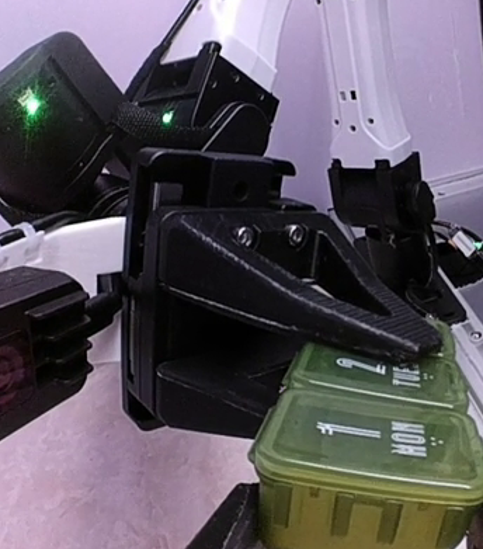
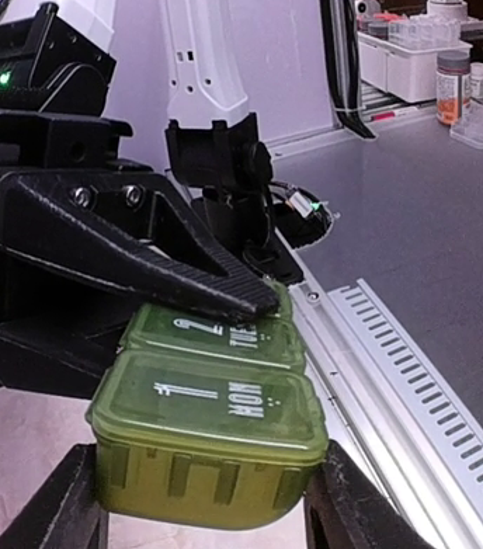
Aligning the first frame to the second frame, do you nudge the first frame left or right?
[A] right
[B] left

[B]

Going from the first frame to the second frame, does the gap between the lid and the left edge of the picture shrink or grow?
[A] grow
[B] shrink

[B]

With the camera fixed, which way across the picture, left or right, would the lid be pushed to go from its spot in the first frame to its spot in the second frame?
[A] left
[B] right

[A]

